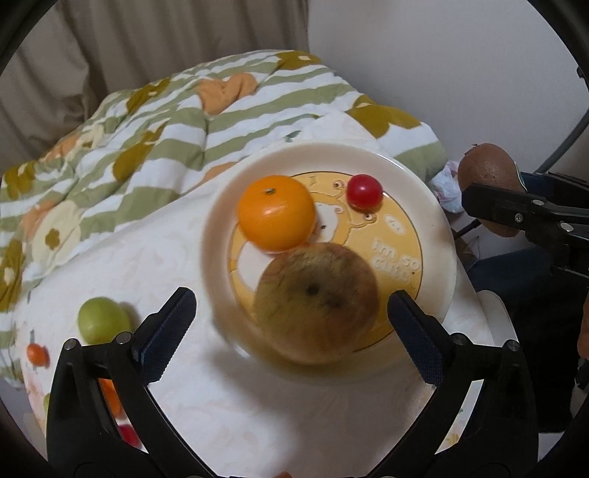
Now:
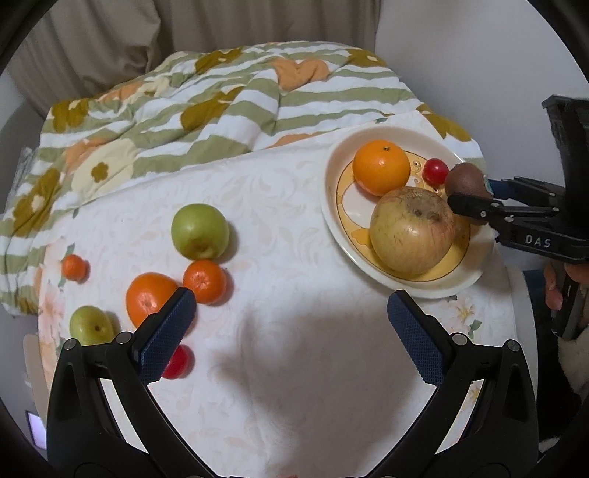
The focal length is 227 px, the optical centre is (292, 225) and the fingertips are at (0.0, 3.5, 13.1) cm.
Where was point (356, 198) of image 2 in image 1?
[254, 257]
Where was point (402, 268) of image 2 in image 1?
[299, 363]
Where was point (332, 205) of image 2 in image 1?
[218, 276]
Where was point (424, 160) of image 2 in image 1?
[348, 177]
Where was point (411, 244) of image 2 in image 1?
[297, 345]
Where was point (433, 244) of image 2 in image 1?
[330, 345]
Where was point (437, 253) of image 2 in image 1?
[341, 350]
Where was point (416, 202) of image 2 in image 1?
[307, 275]
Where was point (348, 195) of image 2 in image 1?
[244, 256]
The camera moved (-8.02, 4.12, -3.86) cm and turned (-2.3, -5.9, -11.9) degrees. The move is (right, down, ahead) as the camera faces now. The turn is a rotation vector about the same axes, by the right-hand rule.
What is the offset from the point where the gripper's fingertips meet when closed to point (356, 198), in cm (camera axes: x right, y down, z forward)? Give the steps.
Match in image 1: (254, 257)
Lens distortion: small
Corrected for the turn = (254, 257) rotated by (2.3, 5.9, 11.9) degrees = (273, 241)
Disparity in x = 273 - 356 = -83 px
Pixels from centre = 273 - 292 = -19 px
Depth = (focal length · move right - pixels from centre · move ahead) / disparity = (227 · (-8.02) - (-19) · (-3.86)) / (-83) = (-1820.54 - 73.34) / (-83) = -1893.88 / (-83) = 22.8 cm
Right of the camera ≈ 6.7 cm
Down from the camera ≈ -2.8 cm
From the fingertips = (right, down, depth) - fingertips = (6.7, -2.8, 22.8) - (0.0, 3.5, 13.1) = (6.7, -6.3, 9.7) cm
Between the fingers? no
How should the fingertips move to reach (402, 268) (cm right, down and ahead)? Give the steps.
Match in image 1: (299, 363)
Lens distortion: too large to triangulate
Estimated depth ≈ 15.1 cm
Right of the camera ≈ 8.1 cm
Down from the camera ≈ 3.2 cm
From the fingertips = (right, down, depth) - fingertips = (8.1, 3.2, 15.1) - (0.0, 3.5, 13.1) = (8.1, -0.3, 2.0) cm
Between the fingers? no
